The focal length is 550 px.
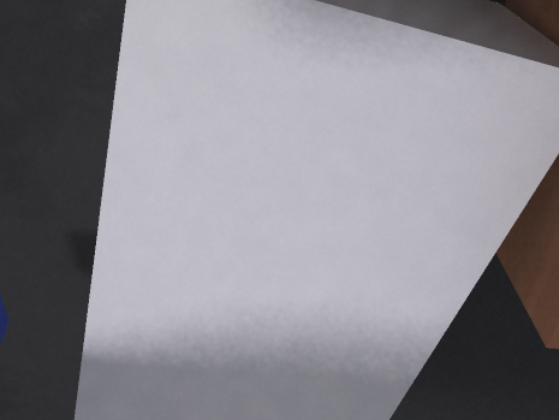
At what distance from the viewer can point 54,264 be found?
101mm

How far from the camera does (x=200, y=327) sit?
2.77 inches

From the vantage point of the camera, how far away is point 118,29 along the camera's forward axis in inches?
3.00

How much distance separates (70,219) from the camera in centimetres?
9.5

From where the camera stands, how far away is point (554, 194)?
6.0 centimetres

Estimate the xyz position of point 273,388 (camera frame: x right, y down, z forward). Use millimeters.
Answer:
(-1, 25, 77)

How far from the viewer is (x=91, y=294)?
0.067 m

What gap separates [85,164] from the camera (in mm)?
89

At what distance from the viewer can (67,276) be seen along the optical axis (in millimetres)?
103

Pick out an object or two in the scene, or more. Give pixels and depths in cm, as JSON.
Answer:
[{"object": "block", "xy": [296, 199], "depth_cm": 5.9}]
